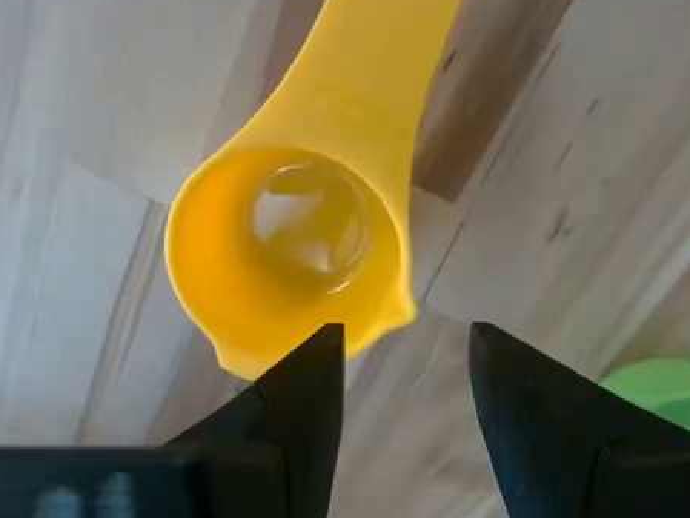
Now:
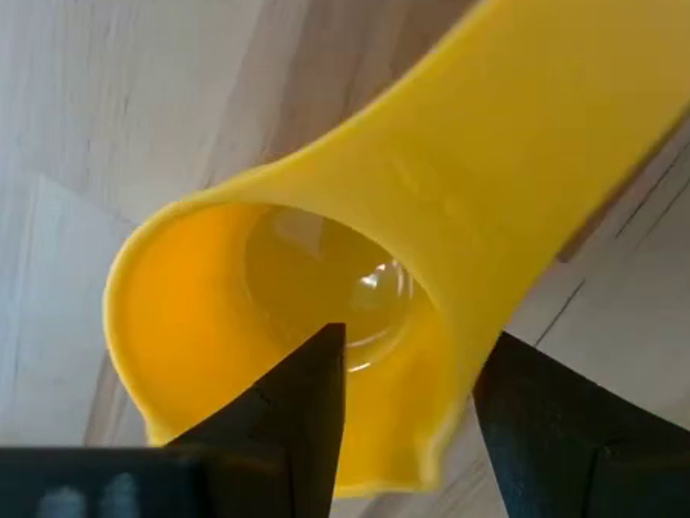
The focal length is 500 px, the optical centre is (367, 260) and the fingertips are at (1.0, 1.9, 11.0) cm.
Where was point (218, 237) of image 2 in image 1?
[237, 188]
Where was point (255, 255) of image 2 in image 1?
[259, 208]
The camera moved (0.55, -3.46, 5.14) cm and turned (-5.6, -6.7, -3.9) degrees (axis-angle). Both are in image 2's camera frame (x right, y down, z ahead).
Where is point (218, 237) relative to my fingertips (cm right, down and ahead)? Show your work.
In image 1: (237, 188)
Lens distortion: small
With the camera's turn undone = (237, 188) rotated by (5.6, 6.7, 3.9) degrees = (303, 133)
Parallax in y = 133 − 237 = -104 px
Pixels from centre = 133 − 260 = -127 px
Depth = (focal length × move down − pixels from centre × move ahead) / parallax = (500 × (-3.46) − (-127) × 5.14) / (-104) = (-1730 − (-652.78)) / (-104) = -1077.22 / (-104) = 10.4 cm
Right of the camera = (x − centre x) × depth / focal length = (218 − 367) × 10.4 / 500 = -3.1 cm
Down from the camera = (y − centre y) × depth / focal length = (237 − 260) × 10.4 / 500 = -0.5 cm
From the fingertips = (right, down, depth) − fingertips = (-3.1, -0.5, 10.4) − (1.0, 1.9, 11.0) = (-4.1, -2.4, -0.6) cm
If I closed now, would that point be between the fingertips? no
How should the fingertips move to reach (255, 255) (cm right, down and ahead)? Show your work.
In image 1: (259, 208)
Lens distortion: small
With the camera's turn undone = (259, 208) rotated by (5.6, 6.7, 3.9) degrees = (323, 154)
Parallax in y = 154 − 255 = -101 px
Pixels from centre = 154 − 260 = -106 px
Depth = (focal length × move down − pixels from centre × move ahead) / parallax = (500 × (-3.46) − (-106) × 5.14) / (-101) = (-1730 − (-544.84)) / (-101) = -1185.16 / (-101) = 11.7 cm
Right of the camera = (x − centre x) × depth / focal length = (255 − 367) × 11.7 / 500 = -2.6 cm
Down from the camera = (y − centre y) × depth / focal length = (255 − 260) × 11.7 / 500 = -0.1 cm
From the fingertips = (right, down, depth) − fingertips = (-2.6, -0.1, 11.7) − (1.0, 1.9, 11.0) = (-3.6, -2.0, 0.7) cm
If I closed now, would that point be between the fingertips? maybe
